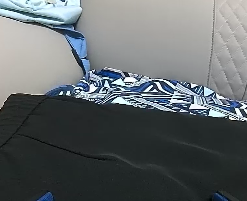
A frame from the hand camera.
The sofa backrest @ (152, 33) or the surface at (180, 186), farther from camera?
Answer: sofa backrest @ (152, 33)
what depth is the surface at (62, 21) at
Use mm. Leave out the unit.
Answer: 494
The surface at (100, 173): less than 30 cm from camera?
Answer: yep
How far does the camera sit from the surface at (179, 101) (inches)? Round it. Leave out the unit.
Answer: 14
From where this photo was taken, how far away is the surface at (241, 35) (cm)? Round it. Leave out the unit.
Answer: 44
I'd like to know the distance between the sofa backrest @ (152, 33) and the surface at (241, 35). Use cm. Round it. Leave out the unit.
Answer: 18
